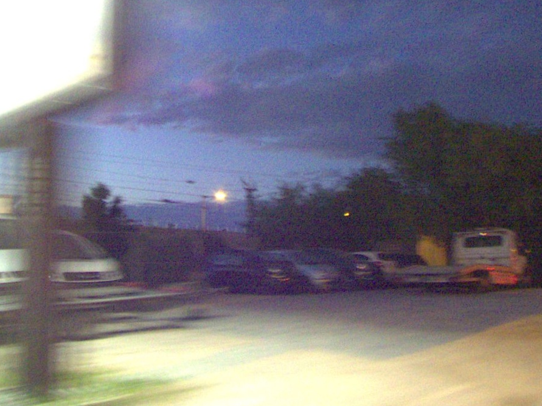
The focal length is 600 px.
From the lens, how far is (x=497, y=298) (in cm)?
1852

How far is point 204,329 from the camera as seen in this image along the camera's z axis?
10.2 m

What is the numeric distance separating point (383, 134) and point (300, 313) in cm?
1924

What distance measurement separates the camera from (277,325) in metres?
11.1

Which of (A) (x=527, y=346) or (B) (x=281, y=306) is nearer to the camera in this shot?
(A) (x=527, y=346)

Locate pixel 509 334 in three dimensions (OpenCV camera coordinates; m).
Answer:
(3.87, 2.10, 10.55)

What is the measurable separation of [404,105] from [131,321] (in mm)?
21167

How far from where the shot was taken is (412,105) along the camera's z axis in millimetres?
28914

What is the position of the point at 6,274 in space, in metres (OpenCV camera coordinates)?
(-2.38, 0.62, 5.16)

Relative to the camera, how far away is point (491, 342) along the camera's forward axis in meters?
9.70

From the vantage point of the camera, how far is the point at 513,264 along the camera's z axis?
22865 mm

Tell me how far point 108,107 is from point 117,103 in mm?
205

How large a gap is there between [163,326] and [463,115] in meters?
20.3

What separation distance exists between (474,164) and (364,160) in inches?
394

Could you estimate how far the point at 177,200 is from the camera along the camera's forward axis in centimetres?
3489

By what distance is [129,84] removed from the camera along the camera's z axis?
4.69 meters

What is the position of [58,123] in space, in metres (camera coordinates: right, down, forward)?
(-2.05, -0.74, 5.63)

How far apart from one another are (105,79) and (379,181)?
2524cm

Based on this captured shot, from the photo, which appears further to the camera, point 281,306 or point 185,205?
point 185,205

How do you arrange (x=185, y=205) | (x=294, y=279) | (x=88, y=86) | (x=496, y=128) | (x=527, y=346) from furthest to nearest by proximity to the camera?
(x=185, y=205) > (x=496, y=128) > (x=294, y=279) > (x=527, y=346) > (x=88, y=86)

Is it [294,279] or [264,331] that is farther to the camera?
[294,279]

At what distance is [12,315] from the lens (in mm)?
5054

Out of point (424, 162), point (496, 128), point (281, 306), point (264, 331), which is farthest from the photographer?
point (424, 162)
